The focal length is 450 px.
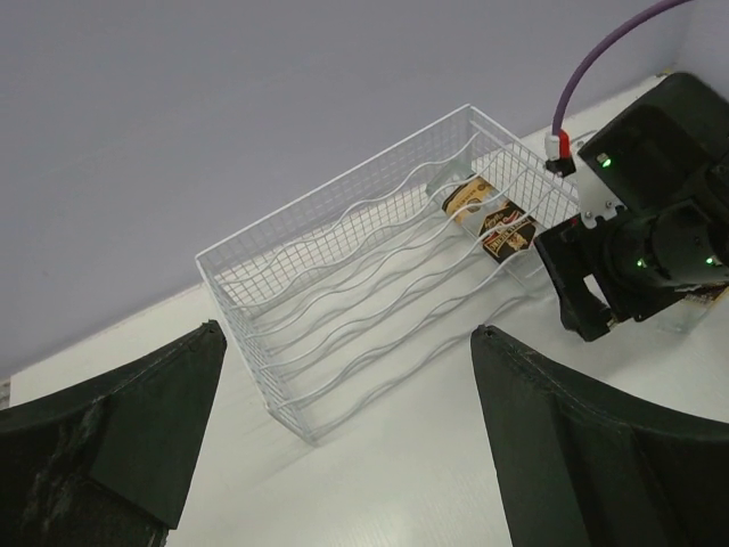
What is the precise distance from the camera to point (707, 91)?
24.4 cm

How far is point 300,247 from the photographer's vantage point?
0.647m

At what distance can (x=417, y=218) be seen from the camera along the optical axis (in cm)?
63.7

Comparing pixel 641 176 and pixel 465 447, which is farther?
pixel 465 447

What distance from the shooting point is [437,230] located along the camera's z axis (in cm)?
62.1

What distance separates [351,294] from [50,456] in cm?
52.5

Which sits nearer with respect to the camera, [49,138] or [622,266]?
[622,266]

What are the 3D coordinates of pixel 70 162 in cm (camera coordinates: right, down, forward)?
(-30.8, -12.1, 45.7)

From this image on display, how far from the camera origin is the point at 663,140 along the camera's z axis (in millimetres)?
248

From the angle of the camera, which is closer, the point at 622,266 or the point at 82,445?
the point at 82,445

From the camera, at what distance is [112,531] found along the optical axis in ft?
0.279

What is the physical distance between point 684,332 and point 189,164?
591 millimetres

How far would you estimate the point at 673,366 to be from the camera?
476mm

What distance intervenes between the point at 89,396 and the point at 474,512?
1.426 ft

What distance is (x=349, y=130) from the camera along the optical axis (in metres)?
0.569

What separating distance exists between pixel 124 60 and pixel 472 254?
44.2cm

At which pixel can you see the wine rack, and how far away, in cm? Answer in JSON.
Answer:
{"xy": [343, 286], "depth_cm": 60.1}

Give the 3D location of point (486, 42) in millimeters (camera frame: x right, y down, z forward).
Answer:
(150, -297, 557)
